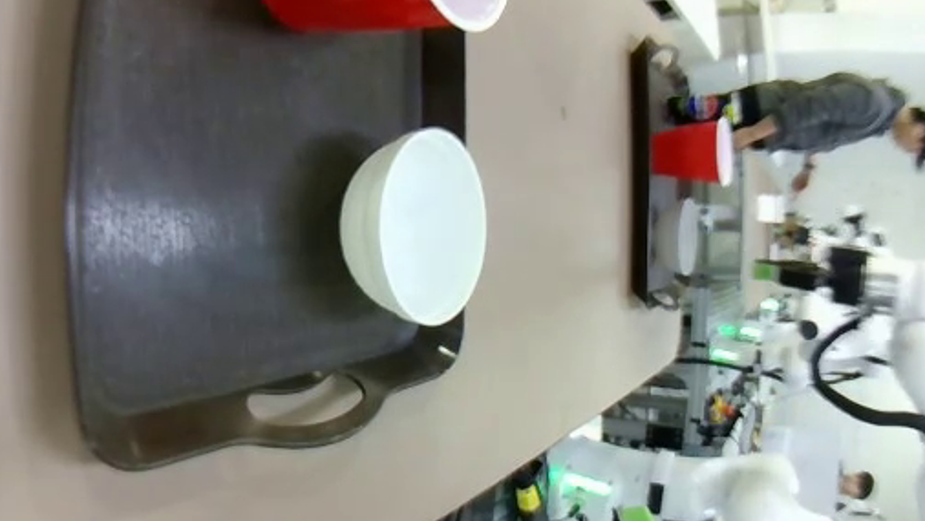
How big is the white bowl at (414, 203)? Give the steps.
True size ~ 10.1 cm
Opposite edges: (413, 134), (413, 320)
Size in the image = 320 - 134 = 186 px
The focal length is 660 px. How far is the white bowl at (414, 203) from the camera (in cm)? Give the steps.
Depth = focal length * true size / size in the image = 660 * 10.1 / 186 = 35.8 cm
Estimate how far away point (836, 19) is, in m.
3.451
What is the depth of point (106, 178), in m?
0.258
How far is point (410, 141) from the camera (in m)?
0.349
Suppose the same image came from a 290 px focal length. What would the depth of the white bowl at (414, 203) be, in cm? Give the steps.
Depth = focal length * true size / size in the image = 290 * 10.1 / 186 = 15.7 cm
